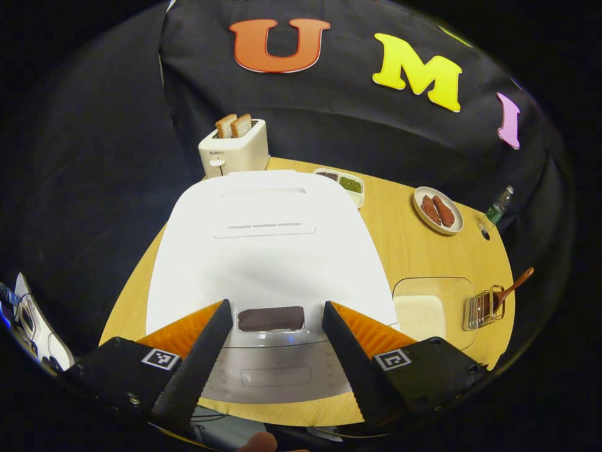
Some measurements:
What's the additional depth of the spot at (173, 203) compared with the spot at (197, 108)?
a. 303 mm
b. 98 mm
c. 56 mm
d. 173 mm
d
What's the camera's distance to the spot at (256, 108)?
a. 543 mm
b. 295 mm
a
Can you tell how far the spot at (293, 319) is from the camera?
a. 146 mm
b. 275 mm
a
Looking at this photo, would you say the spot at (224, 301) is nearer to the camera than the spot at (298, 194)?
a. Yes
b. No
a
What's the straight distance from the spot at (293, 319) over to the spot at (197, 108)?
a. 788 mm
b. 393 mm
a
